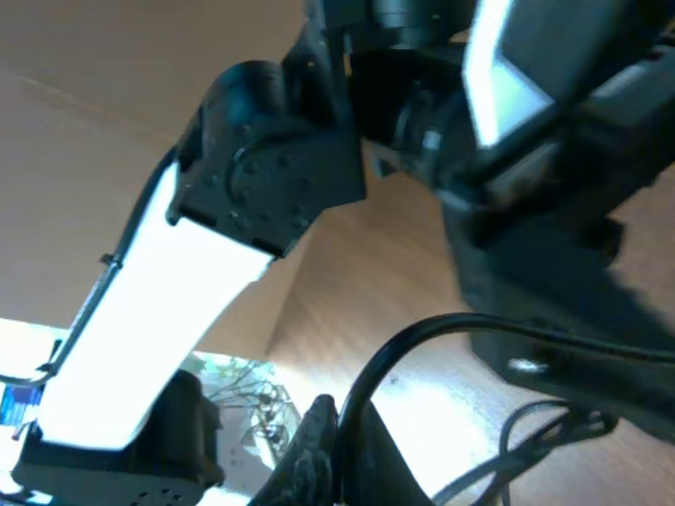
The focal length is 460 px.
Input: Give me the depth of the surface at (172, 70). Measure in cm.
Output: Approximately 80.0 cm
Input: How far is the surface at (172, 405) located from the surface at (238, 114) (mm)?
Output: Approximately 243 mm
